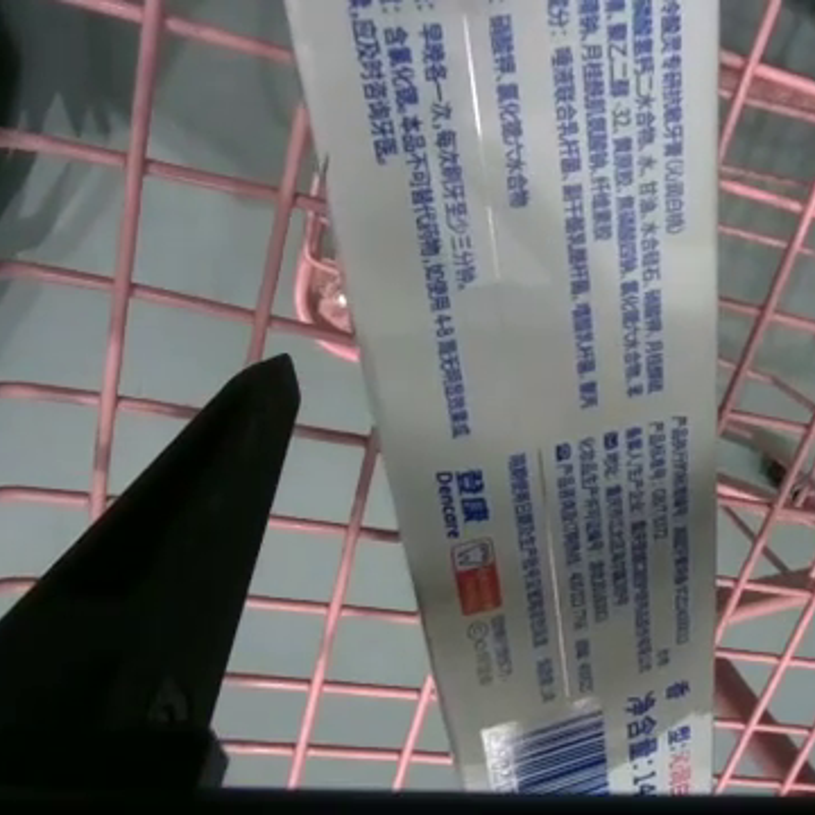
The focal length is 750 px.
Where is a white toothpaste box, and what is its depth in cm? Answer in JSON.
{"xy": [515, 114], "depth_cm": 7.4}
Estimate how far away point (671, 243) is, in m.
0.084
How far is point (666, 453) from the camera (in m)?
0.096
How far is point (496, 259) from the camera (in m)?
0.080
